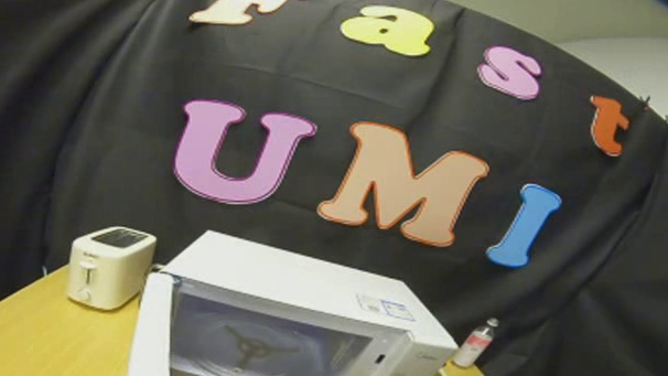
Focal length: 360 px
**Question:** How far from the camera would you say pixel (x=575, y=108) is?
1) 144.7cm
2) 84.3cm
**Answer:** 2)

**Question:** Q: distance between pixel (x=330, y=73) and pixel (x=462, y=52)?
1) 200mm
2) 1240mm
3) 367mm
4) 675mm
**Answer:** 3)

